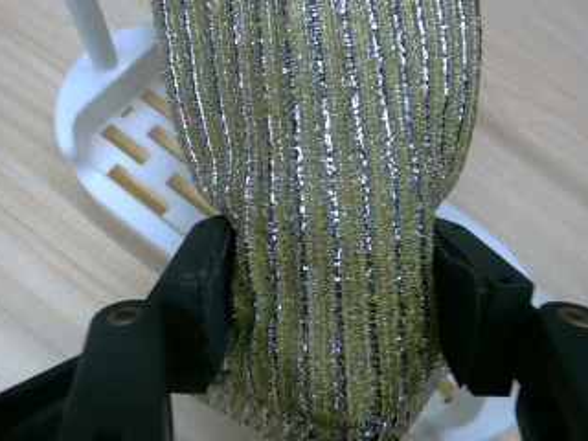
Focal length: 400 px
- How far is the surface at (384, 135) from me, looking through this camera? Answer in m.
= 0.077
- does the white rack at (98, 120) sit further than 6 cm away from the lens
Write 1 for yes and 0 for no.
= 1
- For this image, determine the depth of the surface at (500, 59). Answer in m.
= 0.183
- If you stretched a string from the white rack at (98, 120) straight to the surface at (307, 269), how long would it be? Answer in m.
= 0.088
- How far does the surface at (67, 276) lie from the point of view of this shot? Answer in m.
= 0.127
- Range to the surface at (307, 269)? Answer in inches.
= 3.1
